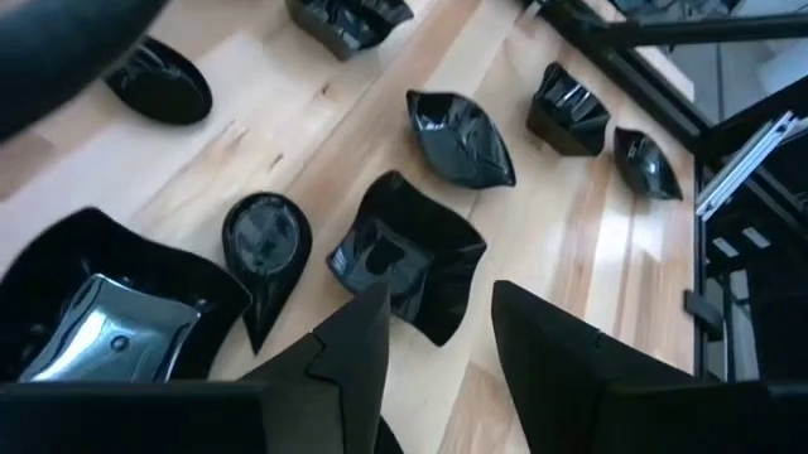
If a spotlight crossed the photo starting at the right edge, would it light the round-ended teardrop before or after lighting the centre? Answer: after
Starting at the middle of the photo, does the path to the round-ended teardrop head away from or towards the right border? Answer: away from
